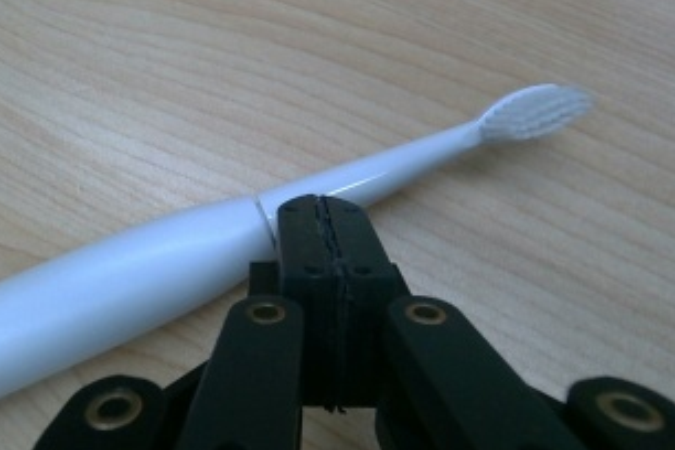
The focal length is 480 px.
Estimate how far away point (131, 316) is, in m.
0.11
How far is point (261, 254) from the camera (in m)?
0.10
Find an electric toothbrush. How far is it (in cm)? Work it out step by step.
Pixel: (87, 283)
Endpoints: (170, 215), (207, 300)
Size in the image = √((207 − 170)² + (300 − 215)²) = 93 px
True size ≈ 2.1 cm
Depth = focal length × true size / size in the image = 480 × 2.1 / 93 = 10.8 cm
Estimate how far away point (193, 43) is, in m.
0.15
